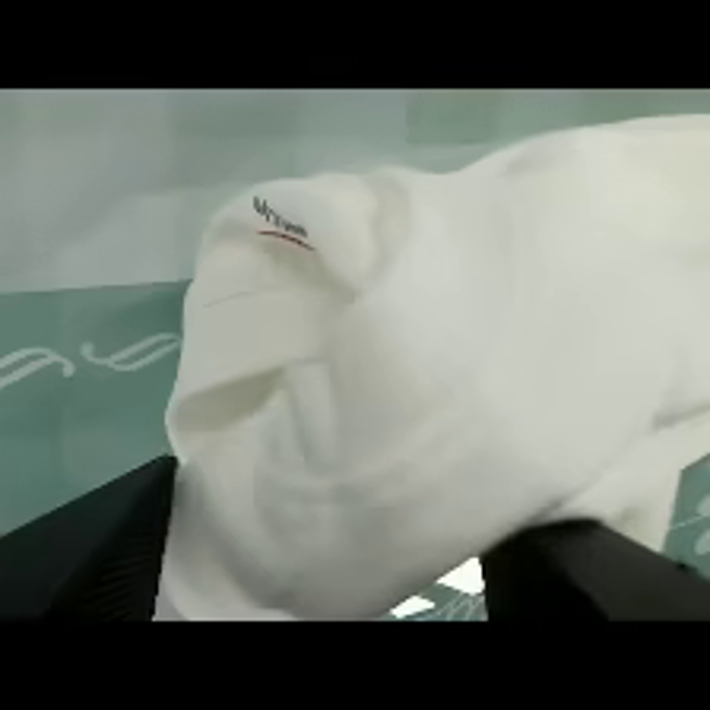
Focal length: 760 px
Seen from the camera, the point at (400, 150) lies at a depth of 252mm.
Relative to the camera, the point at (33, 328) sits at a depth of 201mm.
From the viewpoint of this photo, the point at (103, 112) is 202mm away.
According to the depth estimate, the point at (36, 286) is 200mm from the camera.
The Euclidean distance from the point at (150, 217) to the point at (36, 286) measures 36mm.
